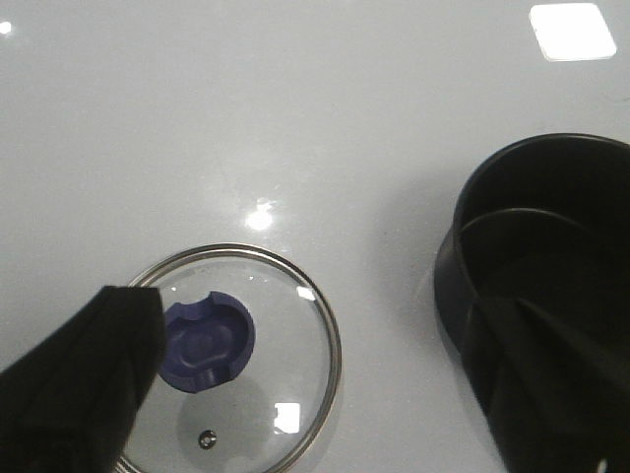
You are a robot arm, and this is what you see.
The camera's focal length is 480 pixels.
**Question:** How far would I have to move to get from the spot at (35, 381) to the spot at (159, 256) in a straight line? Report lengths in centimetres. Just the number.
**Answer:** 31.2

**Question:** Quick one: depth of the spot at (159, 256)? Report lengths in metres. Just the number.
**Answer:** 0.381

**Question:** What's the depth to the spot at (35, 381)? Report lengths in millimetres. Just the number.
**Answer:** 79

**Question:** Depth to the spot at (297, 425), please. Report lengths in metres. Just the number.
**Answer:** 0.324

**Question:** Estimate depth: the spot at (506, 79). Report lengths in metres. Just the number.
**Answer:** 0.477

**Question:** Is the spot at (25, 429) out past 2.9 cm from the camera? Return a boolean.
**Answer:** True

